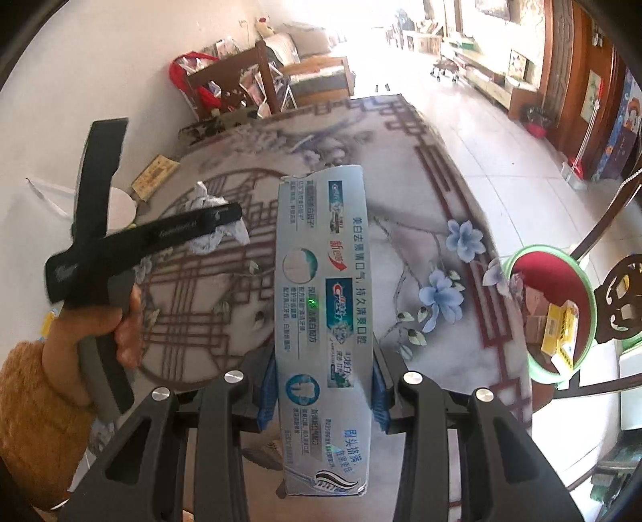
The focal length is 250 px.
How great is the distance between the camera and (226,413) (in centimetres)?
6.1

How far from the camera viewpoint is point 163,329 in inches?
13.06

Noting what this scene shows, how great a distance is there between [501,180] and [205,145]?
5.478ft

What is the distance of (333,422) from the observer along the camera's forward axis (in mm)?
91

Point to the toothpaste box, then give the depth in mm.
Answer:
(321, 321), 97 mm

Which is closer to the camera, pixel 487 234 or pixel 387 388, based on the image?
pixel 387 388

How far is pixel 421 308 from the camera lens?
0.26 meters

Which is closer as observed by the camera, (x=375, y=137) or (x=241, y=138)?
(x=375, y=137)

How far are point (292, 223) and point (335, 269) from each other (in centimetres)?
2.8

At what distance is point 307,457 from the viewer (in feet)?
0.29

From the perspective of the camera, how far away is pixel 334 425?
90mm

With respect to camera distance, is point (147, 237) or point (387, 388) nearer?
point (387, 388)

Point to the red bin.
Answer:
(550, 309)

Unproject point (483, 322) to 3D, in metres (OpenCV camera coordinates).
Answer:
(0.185, 0.059, 0.234)

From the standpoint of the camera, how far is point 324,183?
0.354ft

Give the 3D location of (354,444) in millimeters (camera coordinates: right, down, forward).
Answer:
(14, 77, 88)

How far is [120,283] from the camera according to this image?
0.13 meters

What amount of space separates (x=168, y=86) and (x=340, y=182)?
129.0cm

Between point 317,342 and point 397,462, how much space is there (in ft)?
0.68
